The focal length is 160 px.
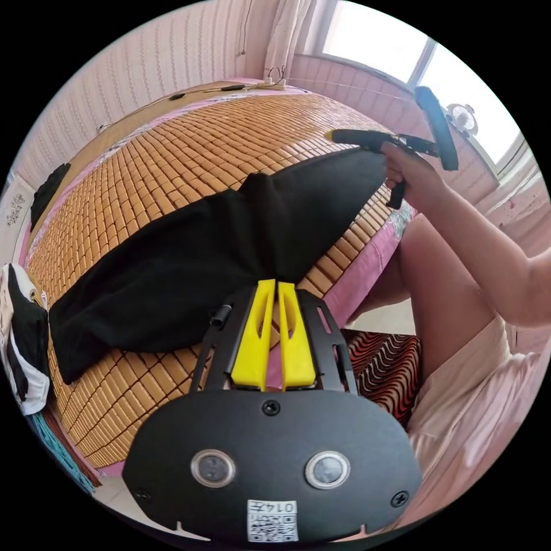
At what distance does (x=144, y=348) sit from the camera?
0.16 meters

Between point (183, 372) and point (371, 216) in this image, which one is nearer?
point (183, 372)

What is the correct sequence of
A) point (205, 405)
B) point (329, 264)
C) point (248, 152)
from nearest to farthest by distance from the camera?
point (205, 405) < point (329, 264) < point (248, 152)

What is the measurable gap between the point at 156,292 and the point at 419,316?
1.594 ft

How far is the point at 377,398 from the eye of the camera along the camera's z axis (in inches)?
7.87

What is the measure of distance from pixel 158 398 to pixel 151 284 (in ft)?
0.53

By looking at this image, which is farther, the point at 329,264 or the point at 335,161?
the point at 335,161

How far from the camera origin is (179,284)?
19.4 cm

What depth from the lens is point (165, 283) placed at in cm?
19.0

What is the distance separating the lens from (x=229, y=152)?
311mm

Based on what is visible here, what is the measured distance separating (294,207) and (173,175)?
291mm

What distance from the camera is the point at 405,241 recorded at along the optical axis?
12.59 inches

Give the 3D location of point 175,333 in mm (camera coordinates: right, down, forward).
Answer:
(-132, 67, 178)

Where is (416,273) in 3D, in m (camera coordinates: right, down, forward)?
(0.319, -0.018, 0.288)

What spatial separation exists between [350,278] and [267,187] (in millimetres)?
205

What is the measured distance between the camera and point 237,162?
11.69 inches

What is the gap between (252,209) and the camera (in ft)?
0.79

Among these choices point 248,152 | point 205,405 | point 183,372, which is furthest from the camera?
point 248,152

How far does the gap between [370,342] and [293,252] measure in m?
0.30

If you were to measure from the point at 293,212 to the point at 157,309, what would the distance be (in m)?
0.25

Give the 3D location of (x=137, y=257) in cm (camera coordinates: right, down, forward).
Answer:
(-21.8, -3.6, 19.2)

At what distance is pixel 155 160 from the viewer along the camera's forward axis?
0.29 meters

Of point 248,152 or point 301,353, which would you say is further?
point 248,152
